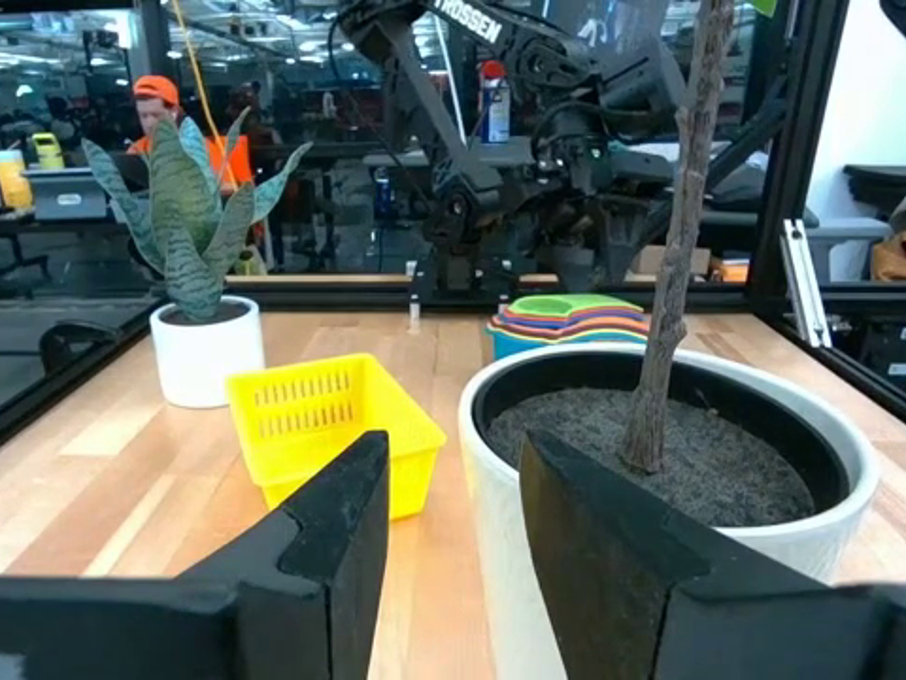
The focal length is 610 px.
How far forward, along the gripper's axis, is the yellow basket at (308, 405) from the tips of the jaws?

0.33 m.

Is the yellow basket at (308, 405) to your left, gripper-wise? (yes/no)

Yes.

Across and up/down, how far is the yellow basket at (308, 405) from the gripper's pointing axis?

Left: 0.08 m and down: 0.15 m.

